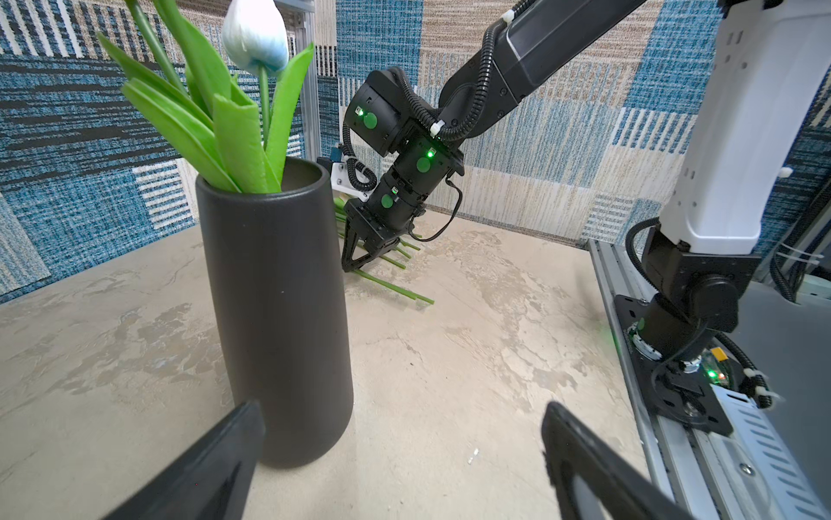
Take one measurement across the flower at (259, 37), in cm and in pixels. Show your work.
Physical size ≈ 3.5 cm
Opposite edges: (222, 37), (286, 37)
Size in pixels = 286 - 222 = 64 px
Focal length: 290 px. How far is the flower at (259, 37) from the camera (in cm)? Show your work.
Distance = focal length · physical size / size in pixels = 290 · 3.5 / 64 = 15.9 cm
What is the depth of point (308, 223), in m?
0.156
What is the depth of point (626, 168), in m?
0.560
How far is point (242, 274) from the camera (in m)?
0.154
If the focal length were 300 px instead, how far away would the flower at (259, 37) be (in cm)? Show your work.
Distance = focal length · physical size / size in pixels = 300 · 3.5 / 64 = 16.4 cm
